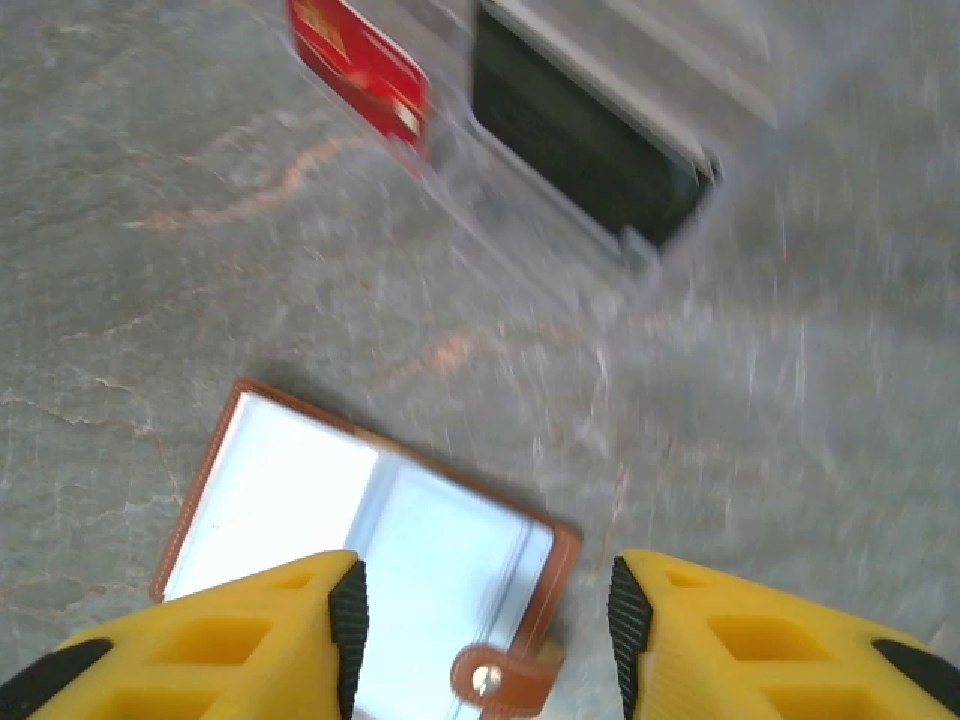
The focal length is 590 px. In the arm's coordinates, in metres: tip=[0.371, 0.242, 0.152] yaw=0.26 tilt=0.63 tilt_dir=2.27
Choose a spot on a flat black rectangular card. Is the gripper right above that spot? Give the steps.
Flat black rectangular card: at (585, 143)
Going straight down, the gripper lands at: (594, 485)
Error right in the picture ~ 0.008 m
Error up in the picture ~ 0.105 m
Picture right, in the arm's axes = (cos(yaw), sin(yaw)) = (cos(0.26), sin(0.26)) = (0.966, 0.257)
Picture up, in the arm's axes = (-sin(yaw), cos(yaw)) = (-0.257, 0.966)
Move = error right * picture right + error up * picture up = 0.008 * (0.966, 0.257) + 0.105 * (-0.257, 0.966) = (-0.019, 0.103) m
Goal = tip + move = (0.371, 0.242) + (-0.019, 0.103) = (0.352, 0.345) m
Length of the move = sqrt((-0.019)**2 + 0.103**2) = 0.105 m
Lined up (within 0.02 m)? 0.105 >= 0.02, so no
